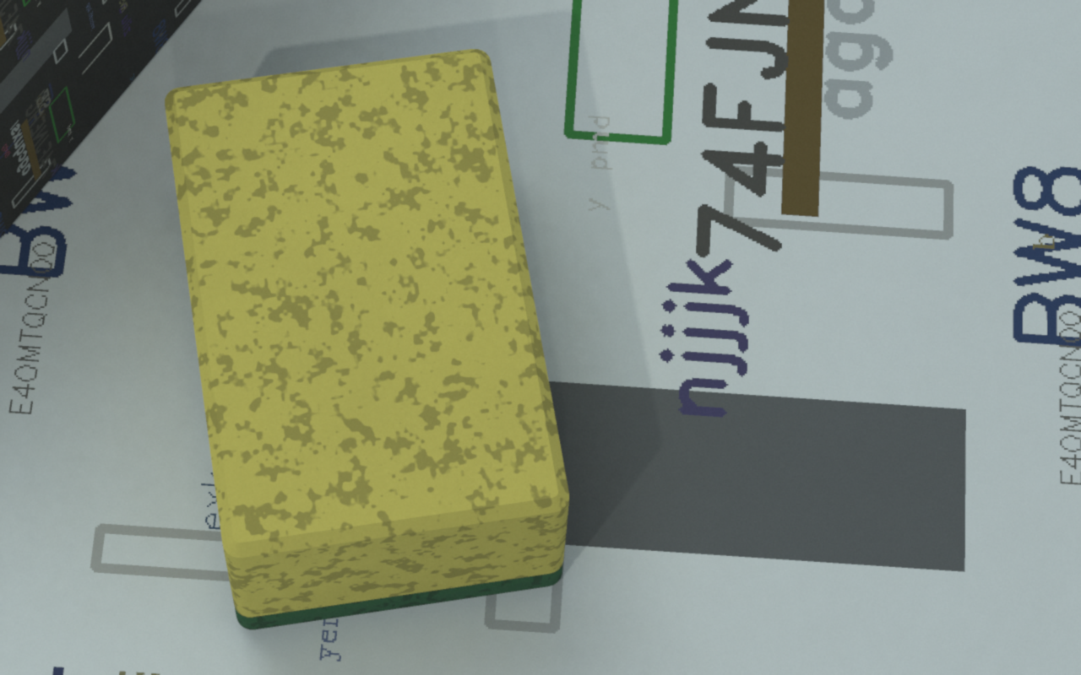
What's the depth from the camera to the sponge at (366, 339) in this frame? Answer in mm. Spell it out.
five hundred fifty-two millimetres

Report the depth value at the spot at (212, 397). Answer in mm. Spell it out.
five hundred forty-seven millimetres

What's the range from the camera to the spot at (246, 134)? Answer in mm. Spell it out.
five hundred sixty-eight millimetres

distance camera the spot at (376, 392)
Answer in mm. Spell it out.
five hundred forty-eight millimetres

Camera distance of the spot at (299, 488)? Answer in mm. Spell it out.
five hundred forty millimetres

